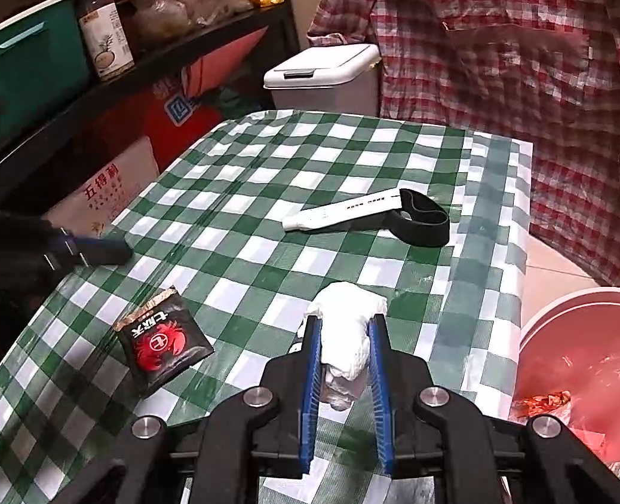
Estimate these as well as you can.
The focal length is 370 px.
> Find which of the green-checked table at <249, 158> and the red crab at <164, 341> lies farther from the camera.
The green-checked table.
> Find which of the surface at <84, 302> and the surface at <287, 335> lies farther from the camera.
The surface at <84, 302>.
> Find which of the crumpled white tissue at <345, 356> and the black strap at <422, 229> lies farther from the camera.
The black strap.
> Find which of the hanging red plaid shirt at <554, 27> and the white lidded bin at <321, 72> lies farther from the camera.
The white lidded bin.
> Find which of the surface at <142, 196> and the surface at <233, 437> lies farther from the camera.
The surface at <142, 196>.
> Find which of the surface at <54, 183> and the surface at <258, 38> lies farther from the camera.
The surface at <258, 38>.
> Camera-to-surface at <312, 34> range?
0.777 m.
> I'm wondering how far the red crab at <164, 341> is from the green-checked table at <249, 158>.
0.291 m.
